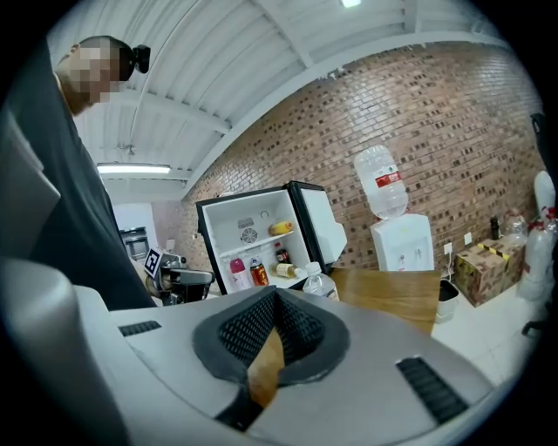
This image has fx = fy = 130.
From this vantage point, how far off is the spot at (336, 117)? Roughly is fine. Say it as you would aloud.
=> One hundred five centimetres.
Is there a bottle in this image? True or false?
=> True.
